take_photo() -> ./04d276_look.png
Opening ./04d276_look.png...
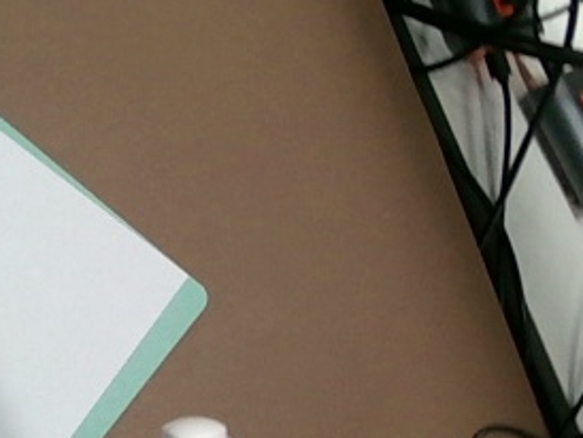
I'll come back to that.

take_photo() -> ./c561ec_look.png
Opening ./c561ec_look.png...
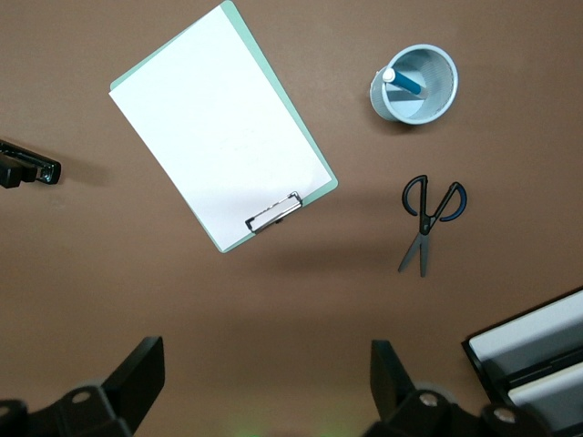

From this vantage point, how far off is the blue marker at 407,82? roughly 44.2 centimetres
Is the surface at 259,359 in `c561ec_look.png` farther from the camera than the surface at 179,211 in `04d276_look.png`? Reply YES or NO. YES
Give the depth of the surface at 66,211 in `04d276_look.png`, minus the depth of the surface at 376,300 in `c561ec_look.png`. -14.7 centimetres
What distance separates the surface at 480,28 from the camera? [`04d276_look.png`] roughly 50.5 centimetres
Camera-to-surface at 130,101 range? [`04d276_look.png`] roughly 46.3 centimetres
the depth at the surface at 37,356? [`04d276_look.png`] roughly 41.8 centimetres
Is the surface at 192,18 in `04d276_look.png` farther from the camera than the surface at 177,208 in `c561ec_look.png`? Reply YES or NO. NO
